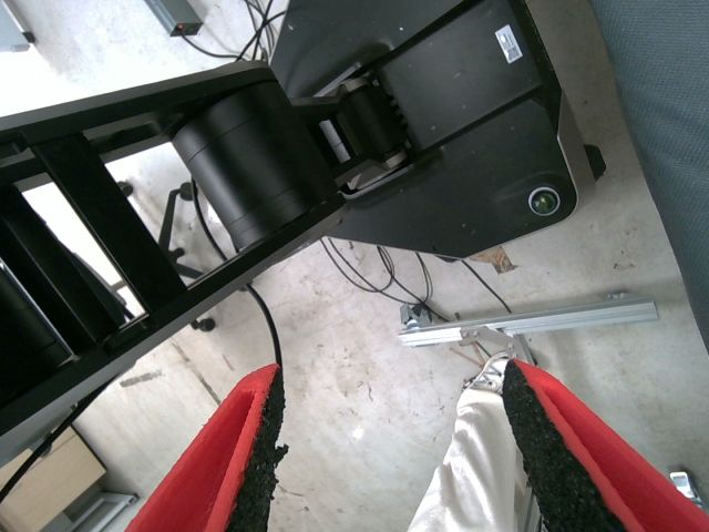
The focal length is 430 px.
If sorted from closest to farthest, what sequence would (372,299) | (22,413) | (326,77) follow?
1. (22,413)
2. (326,77)
3. (372,299)

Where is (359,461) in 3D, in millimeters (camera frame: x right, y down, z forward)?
(9, 863, 1953)

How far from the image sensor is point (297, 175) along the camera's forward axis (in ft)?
1.301

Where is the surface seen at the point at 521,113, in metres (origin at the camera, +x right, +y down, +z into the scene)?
(0.278, -0.271, 0.721)

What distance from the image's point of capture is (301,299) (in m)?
1.613

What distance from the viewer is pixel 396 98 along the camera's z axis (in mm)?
790

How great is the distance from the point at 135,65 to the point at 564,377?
1687 mm

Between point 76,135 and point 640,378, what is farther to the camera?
point 640,378

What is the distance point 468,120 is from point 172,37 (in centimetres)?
104.6

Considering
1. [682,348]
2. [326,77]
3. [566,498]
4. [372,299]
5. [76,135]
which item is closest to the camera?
[566,498]

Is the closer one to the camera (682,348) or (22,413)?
(22,413)

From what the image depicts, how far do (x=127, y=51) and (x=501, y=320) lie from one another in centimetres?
146.6

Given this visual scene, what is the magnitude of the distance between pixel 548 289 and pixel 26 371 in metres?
1.113

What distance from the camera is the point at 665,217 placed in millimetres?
155

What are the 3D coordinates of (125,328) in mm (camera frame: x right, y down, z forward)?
(-153, 37, 280)

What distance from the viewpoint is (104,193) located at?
0.278 metres

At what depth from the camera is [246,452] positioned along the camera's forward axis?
0.069 meters

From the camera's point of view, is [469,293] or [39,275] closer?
[39,275]

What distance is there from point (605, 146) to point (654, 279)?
1.098 ft

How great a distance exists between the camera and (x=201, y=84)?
1.113ft

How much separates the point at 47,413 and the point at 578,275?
3.602ft

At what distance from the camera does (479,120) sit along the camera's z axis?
0.752 meters

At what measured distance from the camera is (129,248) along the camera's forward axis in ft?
0.919
